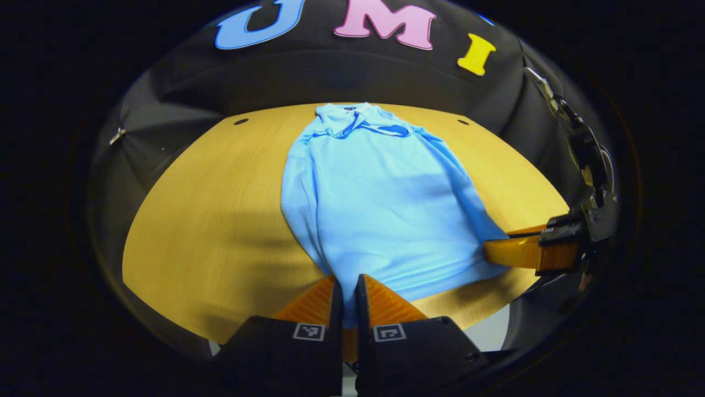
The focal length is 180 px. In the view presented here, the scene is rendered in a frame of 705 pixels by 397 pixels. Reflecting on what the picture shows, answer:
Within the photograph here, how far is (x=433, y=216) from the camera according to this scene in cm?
19.1

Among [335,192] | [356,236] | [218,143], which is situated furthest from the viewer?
[218,143]

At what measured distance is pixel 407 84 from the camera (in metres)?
0.485

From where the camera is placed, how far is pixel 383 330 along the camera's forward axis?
0.060 meters

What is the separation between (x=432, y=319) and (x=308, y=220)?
15.0cm

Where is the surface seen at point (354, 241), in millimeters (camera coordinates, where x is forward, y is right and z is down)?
(163, 3, 42)

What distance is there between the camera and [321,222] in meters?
0.174

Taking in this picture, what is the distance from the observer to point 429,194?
0.704 ft

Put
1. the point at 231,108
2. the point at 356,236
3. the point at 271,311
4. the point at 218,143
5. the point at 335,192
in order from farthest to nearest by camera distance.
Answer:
the point at 231,108, the point at 218,143, the point at 335,192, the point at 356,236, the point at 271,311

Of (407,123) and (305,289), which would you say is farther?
(407,123)

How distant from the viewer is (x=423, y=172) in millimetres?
244

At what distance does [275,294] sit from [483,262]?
21.0 cm

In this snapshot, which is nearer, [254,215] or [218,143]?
[254,215]

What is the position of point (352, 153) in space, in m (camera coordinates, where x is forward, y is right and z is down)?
(0.274, 0.002, -0.089)

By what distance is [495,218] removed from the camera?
18.9cm

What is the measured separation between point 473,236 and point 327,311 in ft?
0.584

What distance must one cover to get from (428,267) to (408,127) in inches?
13.11

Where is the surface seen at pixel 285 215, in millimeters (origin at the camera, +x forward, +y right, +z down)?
(184, -73, 16)

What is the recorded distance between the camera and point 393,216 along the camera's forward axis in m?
0.189

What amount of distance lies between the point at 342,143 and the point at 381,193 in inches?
5.80

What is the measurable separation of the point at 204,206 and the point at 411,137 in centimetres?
39.7

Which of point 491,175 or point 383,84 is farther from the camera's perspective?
point 383,84

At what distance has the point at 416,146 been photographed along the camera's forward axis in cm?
30.2
